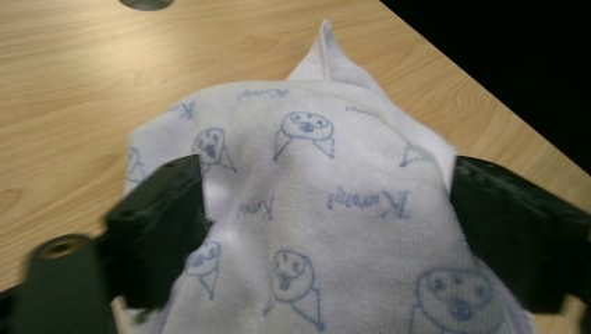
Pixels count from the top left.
What distance is there between the towel seen at (328, 209) and the spot at pixel (407, 112)?
207 mm.
From the spot at pixel (544, 221), how far is the spot at pixel (489, 235)?
17 mm.
How far away does the spot at pixel (417, 117) sit from the point where this was shot?
267 mm.
what is distance of the towel seen at (328, 209) to the camera
92 mm.
Camera distance of the spot at pixel (92, 91)?
210 mm.
